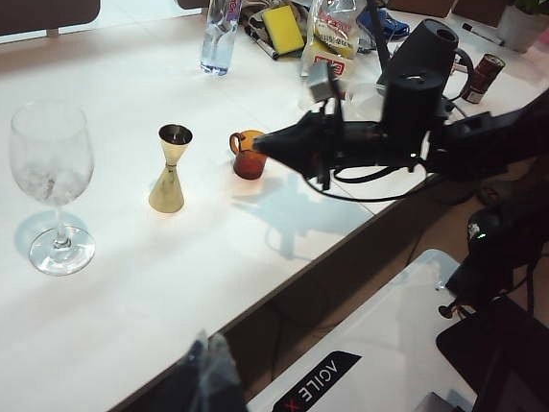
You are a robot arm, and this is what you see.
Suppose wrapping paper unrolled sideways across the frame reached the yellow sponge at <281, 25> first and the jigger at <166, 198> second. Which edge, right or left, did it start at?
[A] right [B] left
A
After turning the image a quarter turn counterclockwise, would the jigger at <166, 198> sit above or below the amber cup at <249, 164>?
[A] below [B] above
A
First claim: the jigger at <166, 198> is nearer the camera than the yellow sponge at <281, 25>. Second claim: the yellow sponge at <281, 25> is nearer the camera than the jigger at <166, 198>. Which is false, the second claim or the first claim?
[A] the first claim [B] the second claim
B
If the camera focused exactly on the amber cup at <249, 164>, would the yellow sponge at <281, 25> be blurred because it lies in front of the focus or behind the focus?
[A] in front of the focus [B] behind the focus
B
